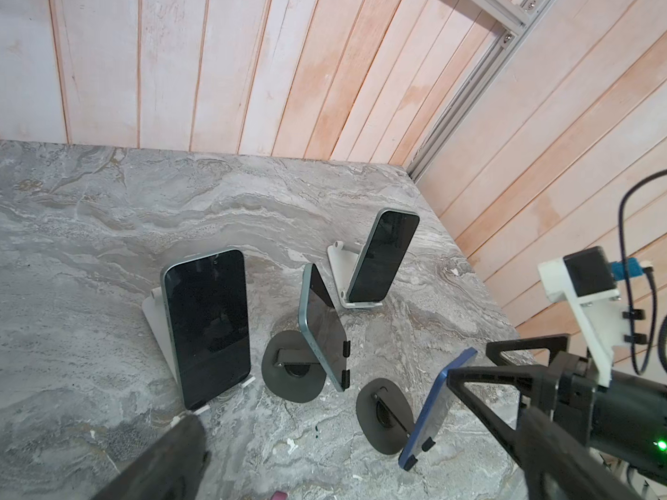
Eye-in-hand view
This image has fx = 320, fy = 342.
Does a leftward nudge carry the phone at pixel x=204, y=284 away from the centre or toward the centre of the image? Answer in JSON.
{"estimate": "away from the centre"}
Would a gripper entering from the left border of the photo reach the phone sooner than one entering from the right border? Answer in JSON.
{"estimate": "yes"}
